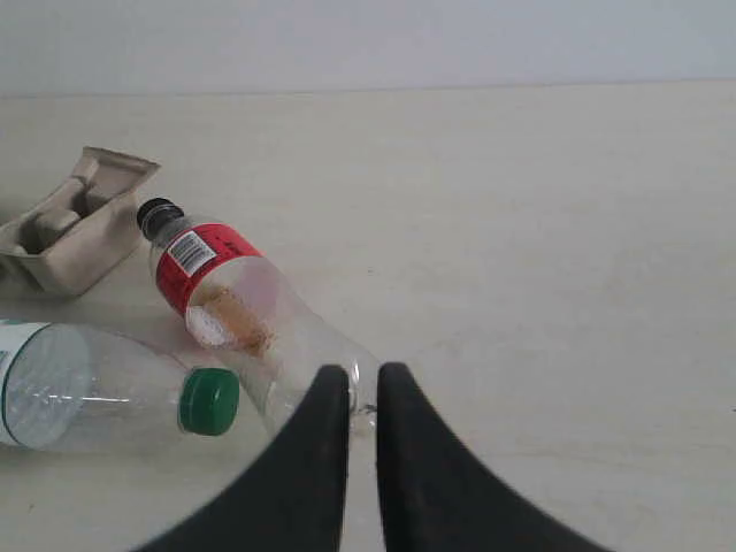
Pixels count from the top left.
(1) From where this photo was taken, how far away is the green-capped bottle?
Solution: 28 cm.
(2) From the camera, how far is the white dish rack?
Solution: Can't see any white dish rack.
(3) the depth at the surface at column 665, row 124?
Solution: 54 cm.
